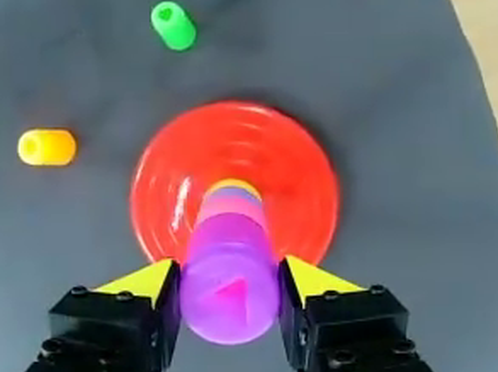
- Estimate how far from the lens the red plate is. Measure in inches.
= 10.8
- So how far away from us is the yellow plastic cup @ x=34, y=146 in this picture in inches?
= 10.2
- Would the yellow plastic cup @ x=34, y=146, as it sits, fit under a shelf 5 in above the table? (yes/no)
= yes
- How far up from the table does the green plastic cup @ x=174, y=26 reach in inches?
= 2.0
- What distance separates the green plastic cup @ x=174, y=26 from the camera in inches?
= 10.2
